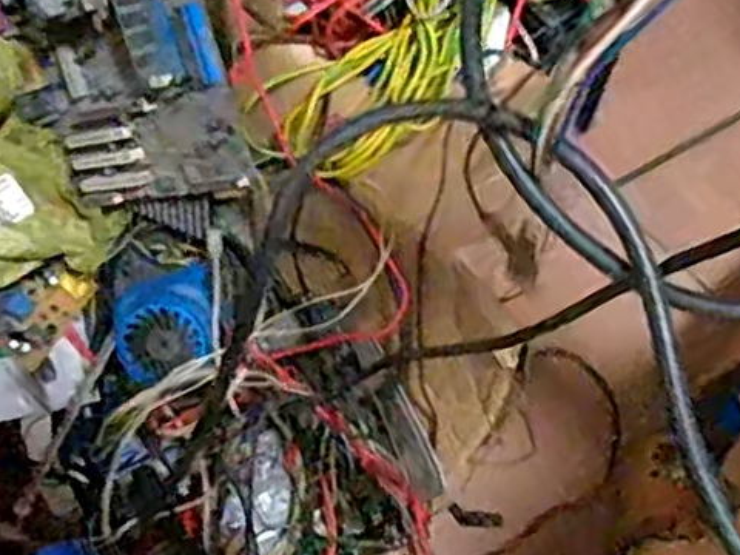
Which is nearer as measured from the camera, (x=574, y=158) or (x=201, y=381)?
(x=574, y=158)

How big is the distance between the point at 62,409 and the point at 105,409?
0.128 ft

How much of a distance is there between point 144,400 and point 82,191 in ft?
0.654

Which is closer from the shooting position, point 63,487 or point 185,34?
point 185,34

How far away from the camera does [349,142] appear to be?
760 mm

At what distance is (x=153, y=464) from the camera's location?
84.8cm

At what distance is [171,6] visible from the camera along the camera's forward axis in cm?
66.6

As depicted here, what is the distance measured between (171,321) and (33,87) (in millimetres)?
239

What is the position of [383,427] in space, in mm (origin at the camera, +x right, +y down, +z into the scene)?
(11, 132, 827)

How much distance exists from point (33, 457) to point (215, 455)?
0.161 meters

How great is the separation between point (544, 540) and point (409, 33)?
1.527 feet

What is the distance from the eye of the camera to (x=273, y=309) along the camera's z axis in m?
0.814

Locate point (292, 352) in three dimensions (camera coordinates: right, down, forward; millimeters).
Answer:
(-69, 65, 814)

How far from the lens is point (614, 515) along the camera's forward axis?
0.863 m

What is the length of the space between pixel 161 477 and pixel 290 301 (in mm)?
205

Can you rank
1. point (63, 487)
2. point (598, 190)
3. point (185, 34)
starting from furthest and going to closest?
1. point (63, 487)
2. point (185, 34)
3. point (598, 190)

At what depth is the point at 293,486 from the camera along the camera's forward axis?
34.21 inches

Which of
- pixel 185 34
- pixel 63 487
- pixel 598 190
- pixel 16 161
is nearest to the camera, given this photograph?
pixel 598 190

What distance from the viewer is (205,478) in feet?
2.720

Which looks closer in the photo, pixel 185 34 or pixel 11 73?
pixel 185 34

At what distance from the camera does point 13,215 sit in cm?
72.2

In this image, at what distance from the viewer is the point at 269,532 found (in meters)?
0.850

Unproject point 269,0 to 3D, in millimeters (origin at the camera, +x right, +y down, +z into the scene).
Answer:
(-76, -209, 695)
